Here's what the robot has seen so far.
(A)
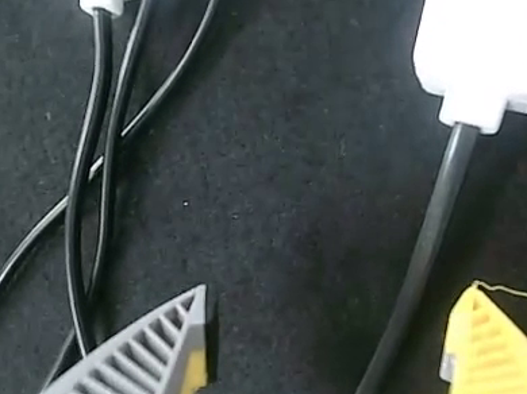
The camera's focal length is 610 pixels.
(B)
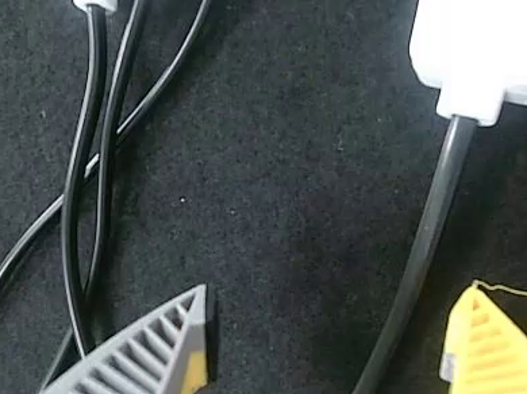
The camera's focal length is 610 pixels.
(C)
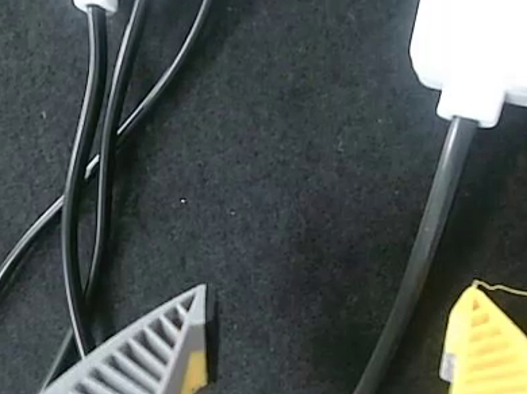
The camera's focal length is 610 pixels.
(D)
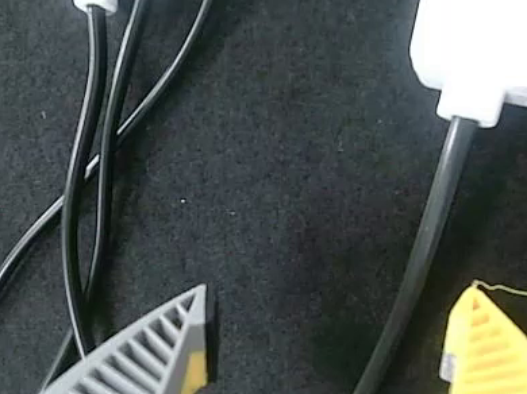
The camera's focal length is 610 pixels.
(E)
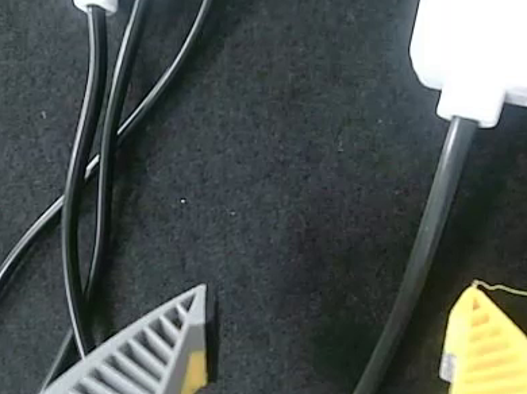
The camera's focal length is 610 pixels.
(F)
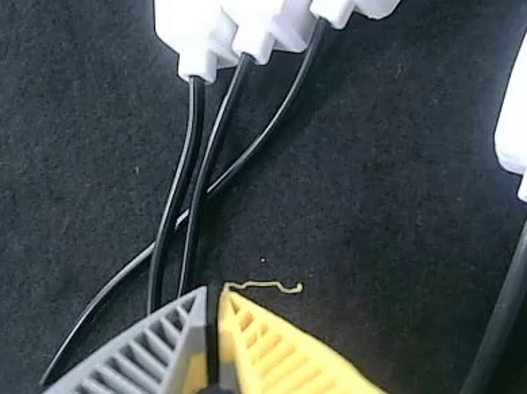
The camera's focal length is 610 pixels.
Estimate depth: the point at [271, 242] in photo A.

Its depth is about 15.2 centimetres.

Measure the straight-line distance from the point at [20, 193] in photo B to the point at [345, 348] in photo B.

Roughly 10.3 centimetres.

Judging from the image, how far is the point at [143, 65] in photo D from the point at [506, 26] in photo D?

About 9.2 centimetres apart.

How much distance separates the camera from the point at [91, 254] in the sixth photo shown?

About 19.2 centimetres from the camera.

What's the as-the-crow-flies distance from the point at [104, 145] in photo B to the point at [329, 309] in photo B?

Best guess: 7.2 centimetres.

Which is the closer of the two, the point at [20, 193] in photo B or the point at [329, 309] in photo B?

The closer one is the point at [329, 309] in photo B.

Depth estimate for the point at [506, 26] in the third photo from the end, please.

Close to 12.4 centimetres.

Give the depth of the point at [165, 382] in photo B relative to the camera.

It's about 9.5 centimetres away.

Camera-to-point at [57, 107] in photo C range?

Estimated at 17.7 centimetres.

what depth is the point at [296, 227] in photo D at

Approximately 14.9 centimetres.

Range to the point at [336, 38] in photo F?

Roughly 17.9 centimetres from the viewpoint.

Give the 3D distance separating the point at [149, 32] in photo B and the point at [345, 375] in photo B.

I'd say 10.4 centimetres.

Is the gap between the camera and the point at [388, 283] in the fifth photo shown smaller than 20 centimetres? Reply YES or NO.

YES

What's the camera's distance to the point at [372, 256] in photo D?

Maybe 14.2 centimetres.

